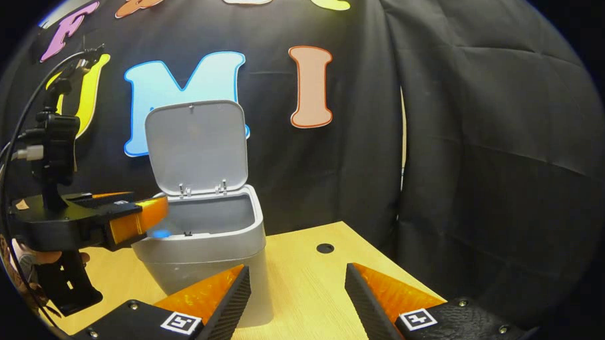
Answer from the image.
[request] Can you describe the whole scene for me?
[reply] A grey bin with its lid open stands on a light wooden table, with a black robot arm with an orange-tipped gripper reaching over it from the left. Black fabric hangs behind with colourful letters on it, and two more black and orange gripper fingers show at the bottom edge.
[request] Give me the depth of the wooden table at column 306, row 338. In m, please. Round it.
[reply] 0.30 m
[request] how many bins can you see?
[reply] There is one bin.
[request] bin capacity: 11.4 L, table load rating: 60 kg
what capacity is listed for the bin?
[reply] 11.4 L
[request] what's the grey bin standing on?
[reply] The bin is standing on the light wooden table.
